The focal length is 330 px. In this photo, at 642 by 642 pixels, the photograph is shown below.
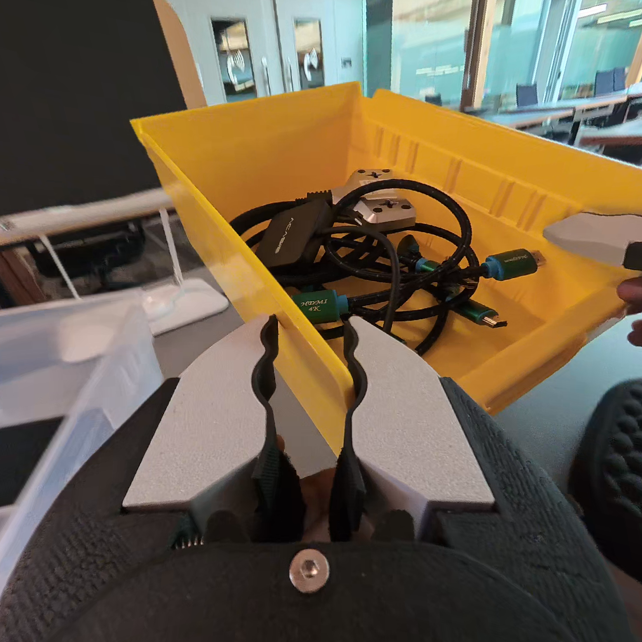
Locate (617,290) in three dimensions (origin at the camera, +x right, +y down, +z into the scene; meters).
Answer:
(0.161, -0.016, 0.187)

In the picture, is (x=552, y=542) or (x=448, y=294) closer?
(x=552, y=542)

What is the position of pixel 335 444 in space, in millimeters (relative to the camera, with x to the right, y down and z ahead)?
(7, 61, 160)

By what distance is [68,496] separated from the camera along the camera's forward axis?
6.0cm

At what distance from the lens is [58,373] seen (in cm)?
38.2

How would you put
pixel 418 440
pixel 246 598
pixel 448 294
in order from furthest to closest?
pixel 448 294 → pixel 418 440 → pixel 246 598

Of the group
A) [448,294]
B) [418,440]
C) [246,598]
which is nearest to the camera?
[246,598]

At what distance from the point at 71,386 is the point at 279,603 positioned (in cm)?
42.1

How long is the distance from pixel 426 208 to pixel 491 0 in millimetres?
4950

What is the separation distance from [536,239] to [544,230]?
2.1 cm

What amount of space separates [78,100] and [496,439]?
51.7cm

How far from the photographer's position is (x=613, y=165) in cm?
19.5

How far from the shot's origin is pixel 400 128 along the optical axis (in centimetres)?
30.3

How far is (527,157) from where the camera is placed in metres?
0.228

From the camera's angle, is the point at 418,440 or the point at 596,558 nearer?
the point at 596,558

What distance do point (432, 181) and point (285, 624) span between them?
1.020 ft

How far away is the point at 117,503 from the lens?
2.34 inches

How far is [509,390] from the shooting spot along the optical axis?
15.3cm

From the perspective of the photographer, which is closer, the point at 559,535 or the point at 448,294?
the point at 559,535

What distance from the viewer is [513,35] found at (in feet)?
17.200

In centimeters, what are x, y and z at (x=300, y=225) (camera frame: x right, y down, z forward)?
(-1.6, -6.9, 25.1)

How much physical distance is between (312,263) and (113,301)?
203mm

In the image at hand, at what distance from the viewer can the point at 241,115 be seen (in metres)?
0.285
